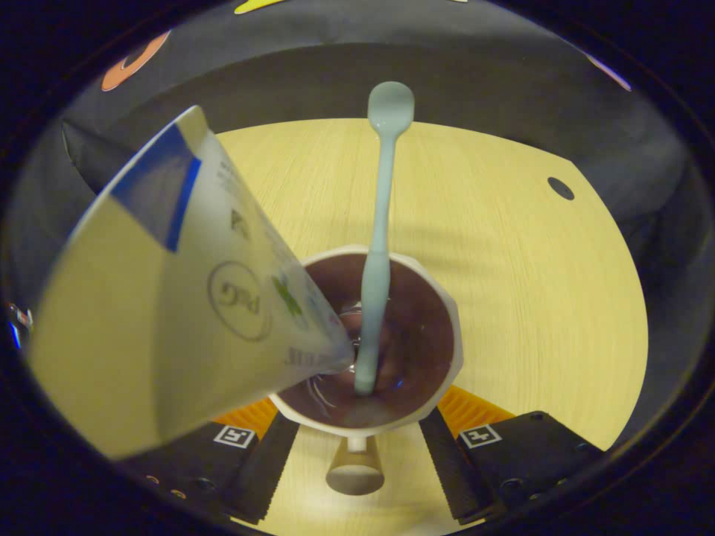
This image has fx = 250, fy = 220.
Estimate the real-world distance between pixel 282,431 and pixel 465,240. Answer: Around 222 mm, point to point.
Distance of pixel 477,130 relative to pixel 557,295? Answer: Roughly 327 mm.
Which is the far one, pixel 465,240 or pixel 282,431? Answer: Pixel 465,240 lies farther out.
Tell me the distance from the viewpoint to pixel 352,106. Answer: Maybe 302 mm.
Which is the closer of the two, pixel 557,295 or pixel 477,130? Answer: Should be pixel 557,295.
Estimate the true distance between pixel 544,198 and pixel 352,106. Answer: ~331 mm
